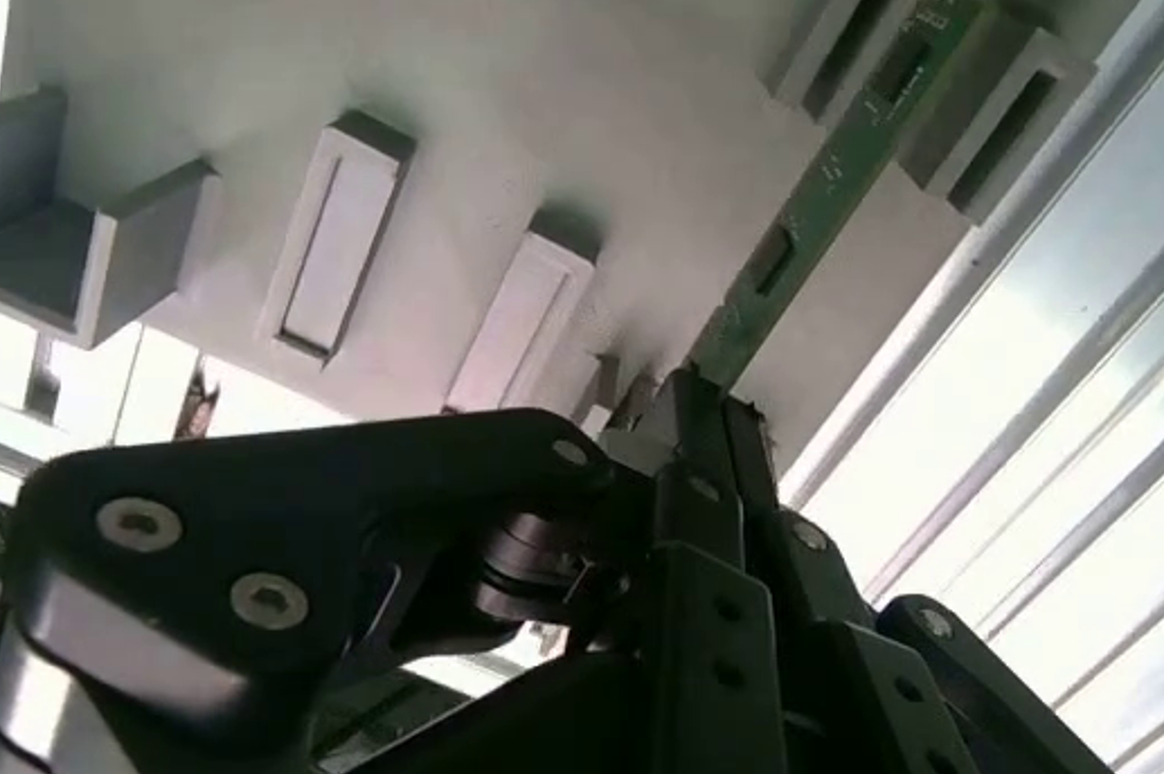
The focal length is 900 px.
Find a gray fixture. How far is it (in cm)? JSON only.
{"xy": [363, 158], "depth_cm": 19.1}
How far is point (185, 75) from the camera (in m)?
0.193
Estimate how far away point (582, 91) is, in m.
0.192
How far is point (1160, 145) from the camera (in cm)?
20.1
